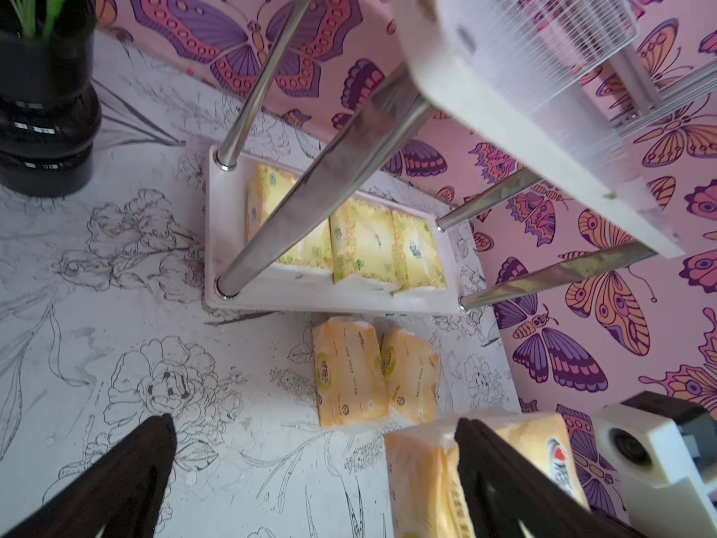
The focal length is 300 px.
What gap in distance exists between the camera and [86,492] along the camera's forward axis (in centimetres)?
5.6

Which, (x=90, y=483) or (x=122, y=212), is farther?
(x=122, y=212)

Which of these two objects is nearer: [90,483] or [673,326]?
[90,483]

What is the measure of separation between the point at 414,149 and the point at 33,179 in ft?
2.167

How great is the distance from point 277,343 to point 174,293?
141 millimetres

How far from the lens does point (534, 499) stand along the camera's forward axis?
0.236ft

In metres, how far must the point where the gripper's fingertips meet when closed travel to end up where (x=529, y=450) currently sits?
0.134

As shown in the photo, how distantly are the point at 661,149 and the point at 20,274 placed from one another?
1047mm

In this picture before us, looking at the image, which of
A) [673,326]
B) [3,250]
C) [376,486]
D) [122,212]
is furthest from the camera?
[673,326]

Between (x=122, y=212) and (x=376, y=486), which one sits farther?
(x=376, y=486)

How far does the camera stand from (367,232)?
429 mm

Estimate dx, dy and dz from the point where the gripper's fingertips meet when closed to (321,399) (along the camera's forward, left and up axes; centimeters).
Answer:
(30.2, 3.8, -11.2)

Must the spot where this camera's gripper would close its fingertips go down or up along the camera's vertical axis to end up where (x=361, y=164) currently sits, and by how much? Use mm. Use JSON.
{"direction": "up", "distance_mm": 100}

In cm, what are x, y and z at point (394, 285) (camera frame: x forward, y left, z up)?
(43.6, -4.6, -2.1)

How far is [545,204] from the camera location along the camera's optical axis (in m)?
0.817

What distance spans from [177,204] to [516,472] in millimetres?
419

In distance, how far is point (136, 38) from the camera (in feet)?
1.387

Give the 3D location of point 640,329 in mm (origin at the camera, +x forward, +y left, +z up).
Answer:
(661, -532, -108)

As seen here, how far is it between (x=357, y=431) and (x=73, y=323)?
364 millimetres

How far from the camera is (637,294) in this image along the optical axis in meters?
0.672

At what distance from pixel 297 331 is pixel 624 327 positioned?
0.659 metres

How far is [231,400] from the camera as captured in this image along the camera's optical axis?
335 mm

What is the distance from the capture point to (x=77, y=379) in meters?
0.251

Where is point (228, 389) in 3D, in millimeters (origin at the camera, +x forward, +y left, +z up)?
(336, 153, -132)

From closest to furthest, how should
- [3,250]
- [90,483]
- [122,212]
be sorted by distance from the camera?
[90,483] < [3,250] < [122,212]

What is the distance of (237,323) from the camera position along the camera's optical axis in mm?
369

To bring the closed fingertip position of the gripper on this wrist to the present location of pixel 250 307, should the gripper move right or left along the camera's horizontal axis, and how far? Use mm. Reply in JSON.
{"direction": "left", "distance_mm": 111}
